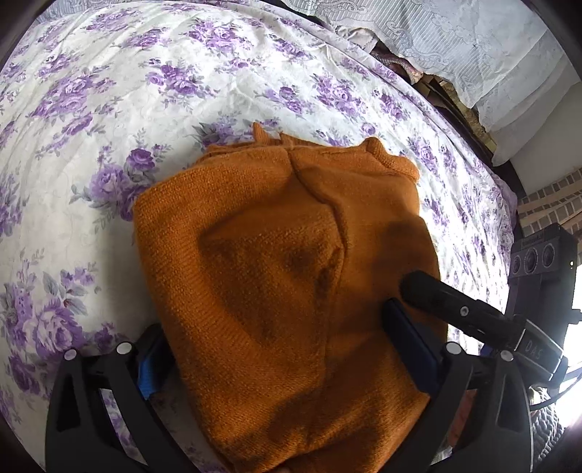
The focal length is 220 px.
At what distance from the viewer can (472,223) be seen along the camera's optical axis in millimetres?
312

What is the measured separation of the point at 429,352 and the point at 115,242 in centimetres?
13.5

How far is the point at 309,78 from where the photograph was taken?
0.204m

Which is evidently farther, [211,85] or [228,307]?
[211,85]

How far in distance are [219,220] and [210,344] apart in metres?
0.044

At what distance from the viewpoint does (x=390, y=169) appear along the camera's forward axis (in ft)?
0.427

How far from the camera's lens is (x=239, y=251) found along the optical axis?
74 mm

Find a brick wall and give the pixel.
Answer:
(546,204)

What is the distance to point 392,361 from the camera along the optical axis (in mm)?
81

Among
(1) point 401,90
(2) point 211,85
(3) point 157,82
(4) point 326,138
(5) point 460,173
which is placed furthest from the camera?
(5) point 460,173

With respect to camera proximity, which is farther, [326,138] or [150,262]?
[326,138]

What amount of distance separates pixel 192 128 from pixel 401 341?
16.8 cm

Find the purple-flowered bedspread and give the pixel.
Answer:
(109, 109)

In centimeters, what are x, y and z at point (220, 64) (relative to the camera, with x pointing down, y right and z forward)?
(-16.2, -6.2, 15.3)

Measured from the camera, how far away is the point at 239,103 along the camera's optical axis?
0.153 metres

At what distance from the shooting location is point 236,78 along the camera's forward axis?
15.9 cm

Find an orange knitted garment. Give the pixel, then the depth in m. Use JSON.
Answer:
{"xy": [276, 262], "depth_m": 0.074}

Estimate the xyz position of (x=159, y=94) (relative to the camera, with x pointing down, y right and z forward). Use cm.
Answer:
(-10.0, -8.8, 11.1)

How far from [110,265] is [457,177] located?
458mm

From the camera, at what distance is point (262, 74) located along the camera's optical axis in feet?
0.580
